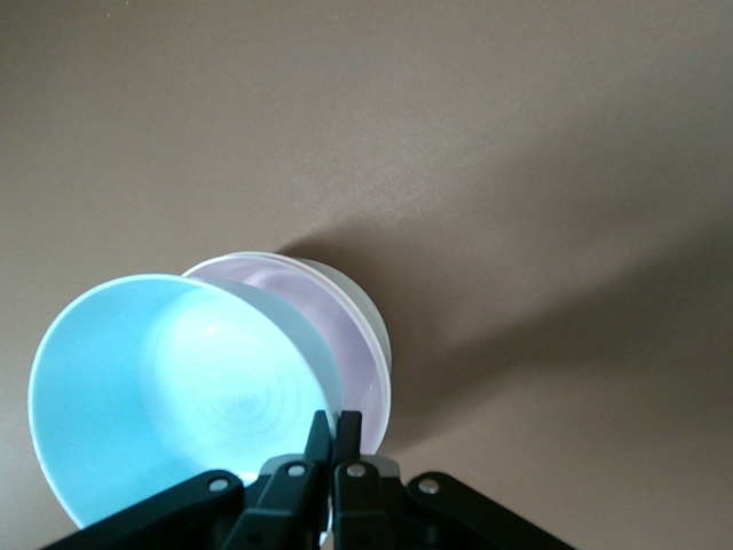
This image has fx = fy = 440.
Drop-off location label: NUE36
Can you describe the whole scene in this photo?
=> A light blue, round, open container sits in front of a pale lilac one with a whitish outer side, above a plain brownish-beige surface. Black gripper fingers reach in from the bottom edge, by the rim of the blue container. A soft dark shadow stretches across the surface to the right.
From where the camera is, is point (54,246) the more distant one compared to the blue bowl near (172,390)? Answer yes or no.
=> Yes.
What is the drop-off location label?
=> NUE36
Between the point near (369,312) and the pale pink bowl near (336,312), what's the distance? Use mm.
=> Approx. 17 mm.
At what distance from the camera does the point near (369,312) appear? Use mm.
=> Approx. 218 mm.
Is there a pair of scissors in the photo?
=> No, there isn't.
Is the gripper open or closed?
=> The gripper's fingers are closed together.
